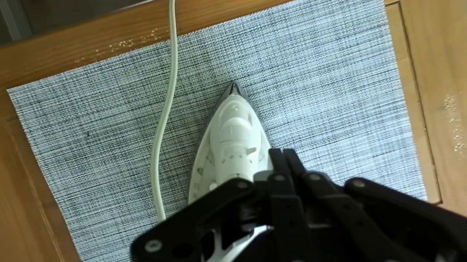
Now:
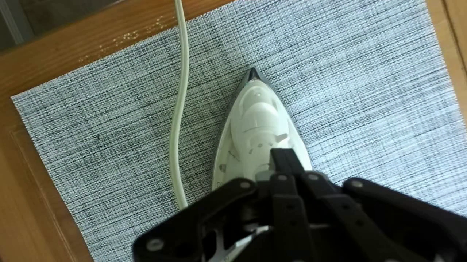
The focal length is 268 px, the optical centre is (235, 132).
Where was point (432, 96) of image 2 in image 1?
[391, 123]
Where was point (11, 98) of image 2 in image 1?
[7, 91]
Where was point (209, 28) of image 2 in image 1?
[200, 45]
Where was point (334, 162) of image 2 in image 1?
hidden
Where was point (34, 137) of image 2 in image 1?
[26, 129]
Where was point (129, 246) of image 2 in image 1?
[110, 236]
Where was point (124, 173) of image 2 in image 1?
[110, 168]
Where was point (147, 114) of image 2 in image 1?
[136, 116]
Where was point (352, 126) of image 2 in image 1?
[319, 143]
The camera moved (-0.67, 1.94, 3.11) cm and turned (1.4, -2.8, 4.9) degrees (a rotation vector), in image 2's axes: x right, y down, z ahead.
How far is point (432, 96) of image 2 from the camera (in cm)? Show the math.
Same point in image 1: (391, 123)
Lens distortion: small
Corrected for the turn = (391, 123) rotated by (-1.4, 2.8, -4.9) degrees = (408, 115)
Disparity in x = 408 − 432 = -24 px
Pixels from centre = 408 − 235 = 173 px
Depth = (focal length × move right − pixels from centre × move ahead) ÷ disparity = (268 × (-0.67) − 173 × 3.11) ÷ (-24) = (-179.56 − 538.03) ÷ (-24) = -717.59 ÷ (-24) = 29.9 cm
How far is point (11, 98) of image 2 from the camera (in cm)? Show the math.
Same point in image 1: (7, 91)
Lens distortion: small
Corrected for the turn = (7, 91) rotated by (-1.4, 2.8, -4.9) degrees = (27, 117)
Disparity in y = 117 − 98 = 19 px
Pixels from centre = 117 − 132 = -15 px
Depth = (focal length × move down − pixels from centre × move ahead) ÷ disparity = (268 × 1.94 − (-15) × 3.11) ÷ 19 = (519.92 − (-46.65)) ÷ 19 = 566.57 ÷ 19 = 29.8 cm
